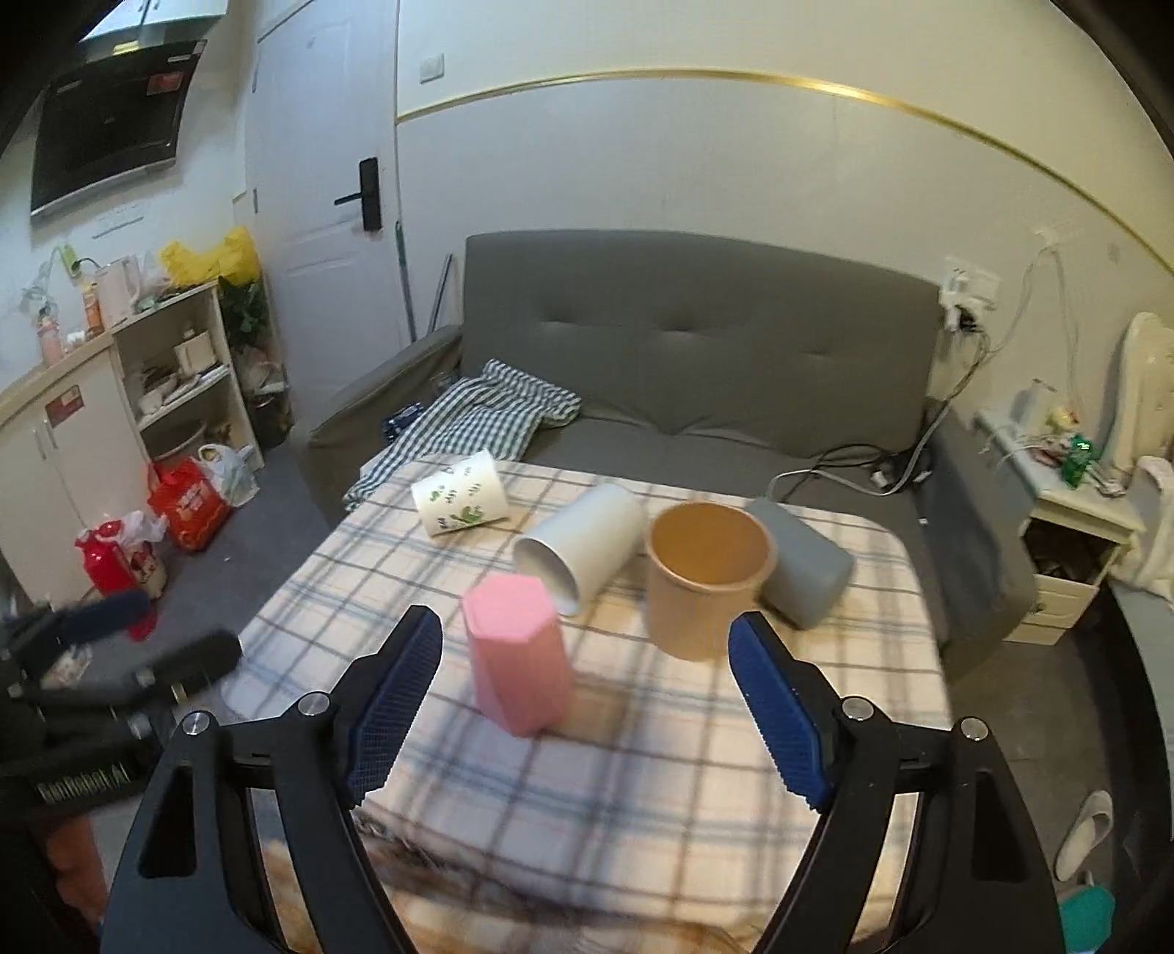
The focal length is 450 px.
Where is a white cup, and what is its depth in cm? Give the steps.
Location: (585, 544)
Opposite edges: (556, 513), (616, 573)
Apparent size = sqrt((616 - 556)^2 + (573 - 513)^2) = 85 px
Actual size ≈ 6.4 cm
Depth = focal length * actual size / apparent size = 450 * 6.4 / 85 = 33.9 cm
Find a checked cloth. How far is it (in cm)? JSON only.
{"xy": [654, 809], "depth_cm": 21.6}
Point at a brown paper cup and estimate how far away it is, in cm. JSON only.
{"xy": [711, 558], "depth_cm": 33.3}
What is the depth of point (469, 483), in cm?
39.8
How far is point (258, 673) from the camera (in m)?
0.273
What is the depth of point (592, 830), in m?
0.205
